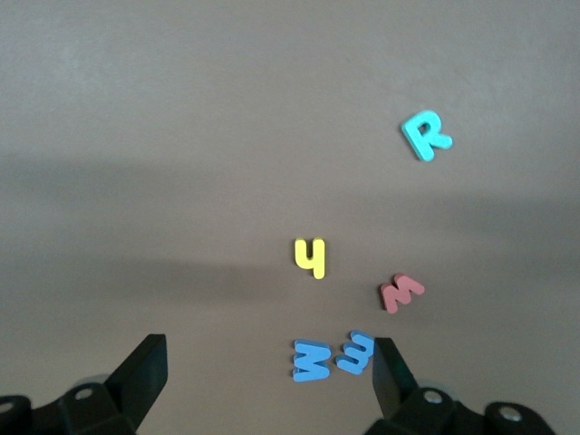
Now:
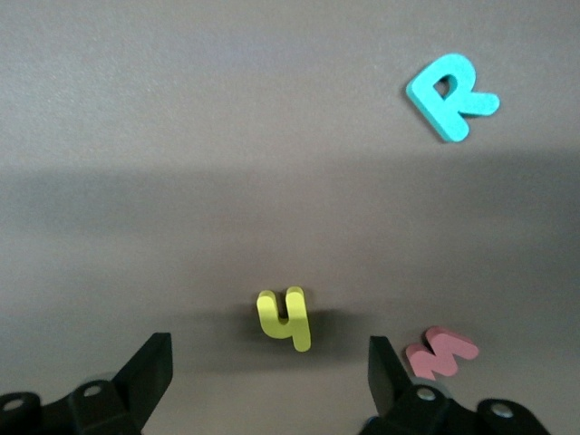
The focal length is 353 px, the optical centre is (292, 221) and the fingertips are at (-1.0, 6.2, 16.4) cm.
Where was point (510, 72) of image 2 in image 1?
[461, 126]
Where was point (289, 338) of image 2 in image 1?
[310, 269]
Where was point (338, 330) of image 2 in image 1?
[341, 268]
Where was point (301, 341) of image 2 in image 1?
[318, 272]
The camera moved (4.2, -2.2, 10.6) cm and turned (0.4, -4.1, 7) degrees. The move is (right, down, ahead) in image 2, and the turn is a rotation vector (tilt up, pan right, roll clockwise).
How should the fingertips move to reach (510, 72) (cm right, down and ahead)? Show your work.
Same point in image 1: (461, 126)
Lens distortion: small
With the camera's turn undone = (461, 126) rotated by (-0.4, 4.1, -7) degrees = (479, 103)
Parallax in x = 479 - 510 = -31 px
Pixels from centre = 479 - 292 = 187 px
Depth = (focal length * move right - pixels from centre * move ahead) / parallax = (353 * 4.2 - 187 * 10.6) / (-31) = (1482.6 - 1982.2) / (-31) = -499.6 / (-31) = 16.1 cm
Right of the camera: about 10.1 cm
Down from the camera: about -6.9 cm
From the fingertips = (right, down, depth) - fingertips = (10.1, -6.9, 16.1) - (-1.0, 6.2, 16.4) = (11.1, -13.1, -0.3) cm
Between the fingers? no
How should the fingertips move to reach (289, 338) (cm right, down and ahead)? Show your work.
Same point in image 1: (310, 269)
Lens distortion: small
With the camera's turn undone = (310, 269) rotated by (-0.4, 4.1, -7) degrees = (341, 268)
Parallax in y = 268 - 338 = -70 px
Pixels from centre = 268 - 221 = 47 px
Depth = (focal length * move down - pixels from centre * move ahead) / parallax = (353 * (-2.2) - 47 * 10.6) / (-70) = (-776.6 - 498.2) / (-70) = -1274.8 / (-70) = 18.2 cm
Right of the camera = (x - centre x) * depth / focal length = (289 - 292) * 18.2 / 353 = -0.2 cm
Down from the camera = (y - centre y) * depth / focal length = (338 - 221) * 18.2 / 353 = 6.0 cm
From the fingertips = (right, down, depth) - fingertips = (-0.2, 6.0, 18.2) - (-1.0, 6.2, 16.4) = (0.8, -0.2, 1.8) cm
Between the fingers? no
